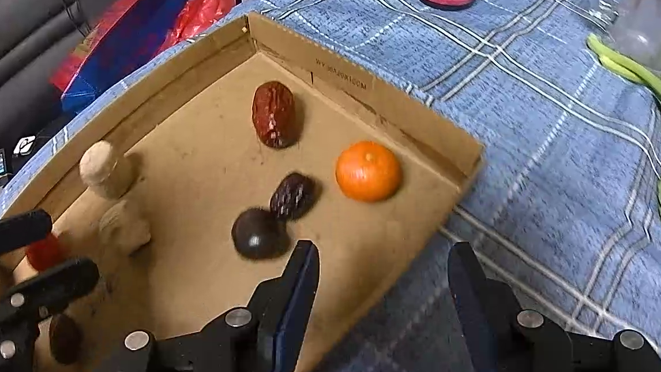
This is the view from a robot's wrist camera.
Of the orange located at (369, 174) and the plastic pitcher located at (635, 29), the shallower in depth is the orange.
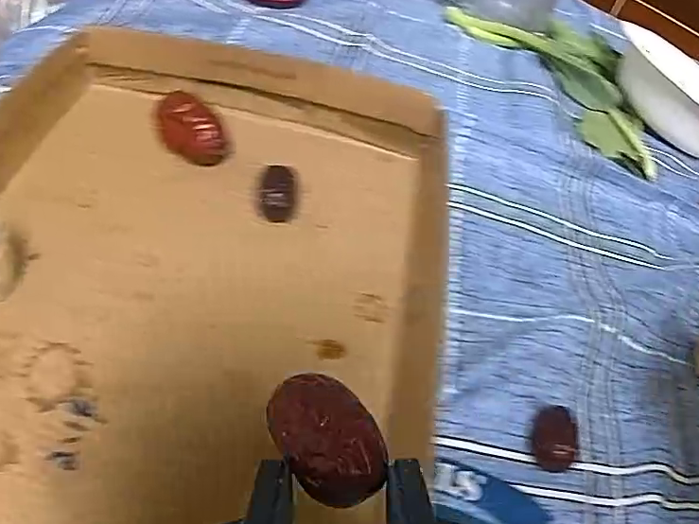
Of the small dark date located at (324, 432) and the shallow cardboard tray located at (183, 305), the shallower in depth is the small dark date.
